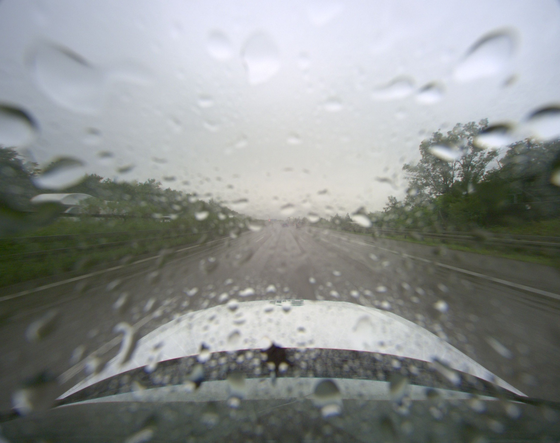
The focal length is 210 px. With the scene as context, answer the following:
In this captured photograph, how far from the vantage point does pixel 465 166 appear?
37022mm

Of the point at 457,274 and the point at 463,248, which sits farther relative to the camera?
the point at 463,248

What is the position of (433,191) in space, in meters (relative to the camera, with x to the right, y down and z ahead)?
(28.80, -5.38, 40.24)

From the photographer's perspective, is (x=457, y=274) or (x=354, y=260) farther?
(x=354, y=260)

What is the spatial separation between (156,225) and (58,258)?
26.1 ft

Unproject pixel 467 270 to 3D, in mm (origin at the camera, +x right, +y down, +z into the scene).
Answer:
(5543, 1504, 6312)

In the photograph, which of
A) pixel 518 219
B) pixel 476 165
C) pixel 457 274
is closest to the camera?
pixel 457 274

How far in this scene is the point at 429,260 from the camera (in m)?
8.01

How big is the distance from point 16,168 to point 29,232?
2646 cm

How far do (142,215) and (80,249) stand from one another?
275 inches

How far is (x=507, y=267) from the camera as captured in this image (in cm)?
674

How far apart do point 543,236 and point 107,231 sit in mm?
18945

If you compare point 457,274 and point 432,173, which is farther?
point 432,173

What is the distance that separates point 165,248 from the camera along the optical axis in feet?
38.7

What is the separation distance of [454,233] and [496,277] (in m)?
7.37

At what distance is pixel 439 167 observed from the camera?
37.6m

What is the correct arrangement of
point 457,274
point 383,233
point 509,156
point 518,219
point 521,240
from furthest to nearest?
point 509,156, point 383,233, point 518,219, point 521,240, point 457,274

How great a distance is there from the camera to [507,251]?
356 inches

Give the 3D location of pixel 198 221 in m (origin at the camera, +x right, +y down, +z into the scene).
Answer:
(-7.33, 0.08, 18.01)

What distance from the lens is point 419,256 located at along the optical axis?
29.6ft

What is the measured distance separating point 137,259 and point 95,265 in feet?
6.51

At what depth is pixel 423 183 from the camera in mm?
35738

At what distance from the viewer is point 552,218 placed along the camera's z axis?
950 centimetres
